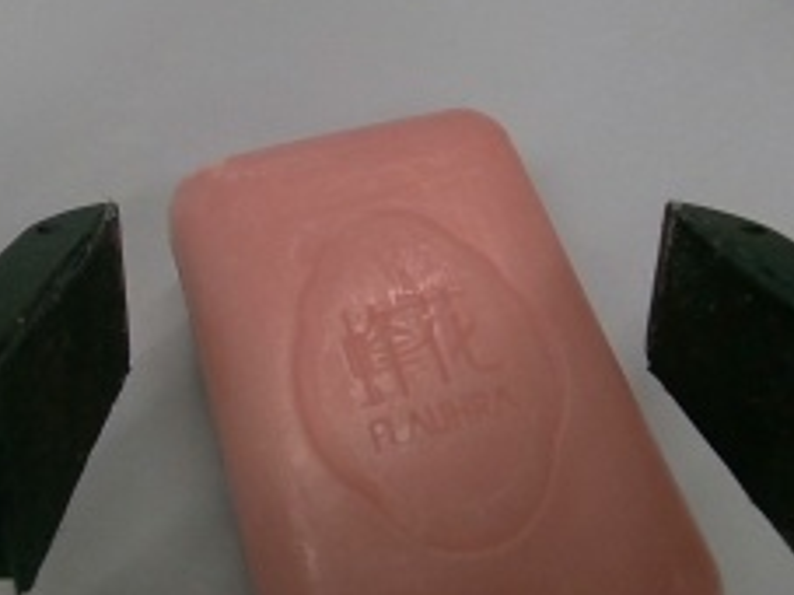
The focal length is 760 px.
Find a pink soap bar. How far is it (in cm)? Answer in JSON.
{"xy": [452, 495], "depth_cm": 8.6}
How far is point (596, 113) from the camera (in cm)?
14.8
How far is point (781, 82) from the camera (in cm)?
15.2
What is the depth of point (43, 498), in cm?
7.3
